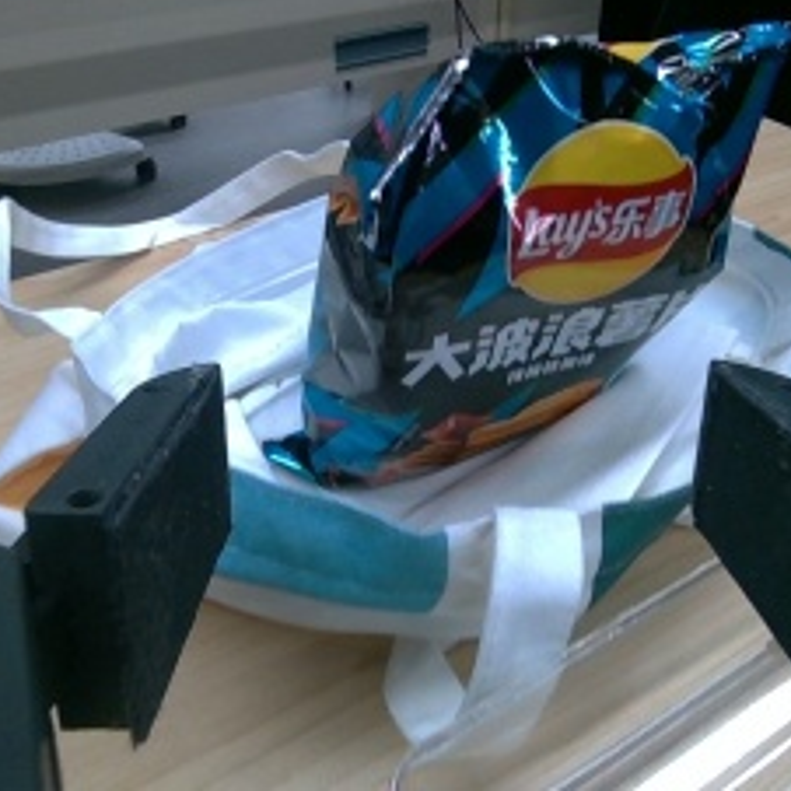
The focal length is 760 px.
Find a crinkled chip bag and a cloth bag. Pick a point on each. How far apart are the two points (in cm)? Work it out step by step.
Crinkled chip bag: at (530, 197), depth ≈ 20.4 cm
Cloth bag: at (470, 554), depth ≈ 20.2 cm
Difference in the image plane ≈ 9.7 cm
Depth difference = 20.4 − 20.2 = 0.2 cm
Total distance = √(difference in the image plane² + depth difference²) = √(9.7² + 0.2²) = 9.7 cm
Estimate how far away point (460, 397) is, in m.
0.255
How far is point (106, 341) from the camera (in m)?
0.309
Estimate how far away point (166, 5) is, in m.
1.289
